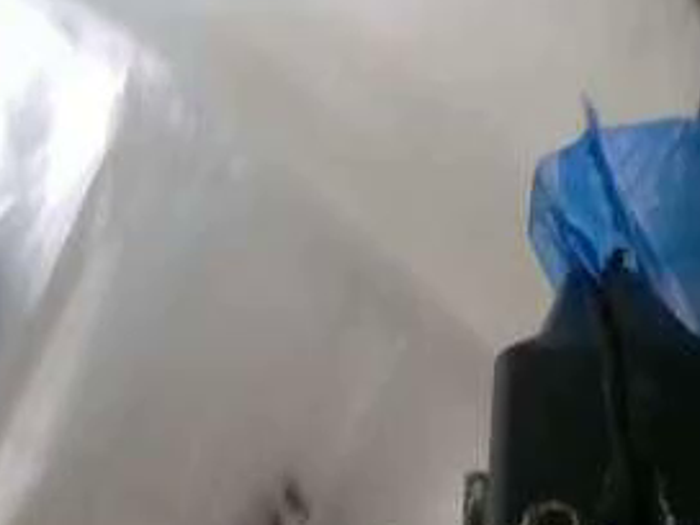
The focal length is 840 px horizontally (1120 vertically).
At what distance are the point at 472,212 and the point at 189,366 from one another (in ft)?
0.659

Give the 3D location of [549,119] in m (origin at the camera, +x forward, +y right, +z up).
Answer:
(0.461, 0.112, 0.060)

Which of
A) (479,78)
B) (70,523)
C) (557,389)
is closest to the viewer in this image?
(557,389)

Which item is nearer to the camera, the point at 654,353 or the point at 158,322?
the point at 654,353

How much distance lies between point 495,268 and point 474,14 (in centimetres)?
9.7

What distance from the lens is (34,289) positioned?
0.744 feet

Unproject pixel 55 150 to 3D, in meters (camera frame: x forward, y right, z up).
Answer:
(0.226, -0.070, 0.020)

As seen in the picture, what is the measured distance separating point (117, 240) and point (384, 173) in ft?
0.548

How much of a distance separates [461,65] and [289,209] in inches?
7.22

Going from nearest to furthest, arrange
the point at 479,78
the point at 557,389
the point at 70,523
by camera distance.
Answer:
the point at 557,389, the point at 70,523, the point at 479,78

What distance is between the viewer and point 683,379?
107mm

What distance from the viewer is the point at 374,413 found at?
0.283m

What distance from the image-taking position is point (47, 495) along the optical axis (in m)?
0.236

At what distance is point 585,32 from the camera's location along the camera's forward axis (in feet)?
1.601

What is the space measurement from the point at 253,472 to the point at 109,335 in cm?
5.4

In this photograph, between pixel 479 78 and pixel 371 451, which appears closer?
pixel 371 451

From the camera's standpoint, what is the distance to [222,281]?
0.252 m

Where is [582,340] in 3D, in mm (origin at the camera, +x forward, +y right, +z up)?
(119, 34, -9)

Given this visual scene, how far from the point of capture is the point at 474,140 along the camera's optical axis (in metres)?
0.421

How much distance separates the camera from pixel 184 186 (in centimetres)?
24.4

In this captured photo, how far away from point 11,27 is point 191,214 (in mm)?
54

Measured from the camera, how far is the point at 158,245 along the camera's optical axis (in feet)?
0.791

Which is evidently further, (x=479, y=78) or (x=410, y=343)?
(x=479, y=78)
